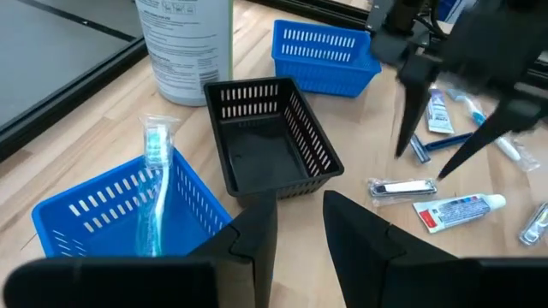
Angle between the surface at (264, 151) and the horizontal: 1°
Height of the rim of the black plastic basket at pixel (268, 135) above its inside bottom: 49 mm
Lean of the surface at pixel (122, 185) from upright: 9°
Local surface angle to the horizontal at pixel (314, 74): 82°
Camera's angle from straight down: 40°
